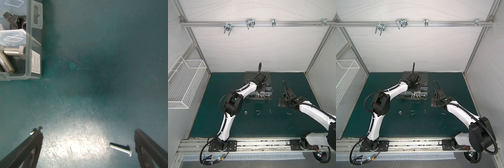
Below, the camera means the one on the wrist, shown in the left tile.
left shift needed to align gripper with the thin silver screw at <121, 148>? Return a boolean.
False
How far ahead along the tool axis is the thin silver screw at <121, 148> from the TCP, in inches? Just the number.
1.6
